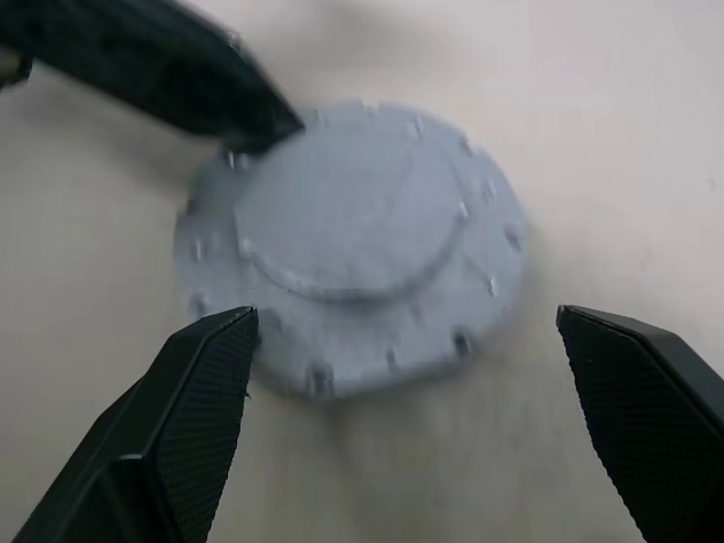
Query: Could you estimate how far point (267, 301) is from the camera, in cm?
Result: 11.2 centimetres
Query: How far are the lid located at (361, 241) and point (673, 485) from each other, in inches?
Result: 3.1 inches
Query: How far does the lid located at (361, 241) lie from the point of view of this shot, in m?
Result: 0.117 metres
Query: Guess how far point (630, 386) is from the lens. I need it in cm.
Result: 7.4 centimetres
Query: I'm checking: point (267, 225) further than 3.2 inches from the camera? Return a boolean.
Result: True
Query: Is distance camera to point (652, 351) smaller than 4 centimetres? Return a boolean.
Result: False
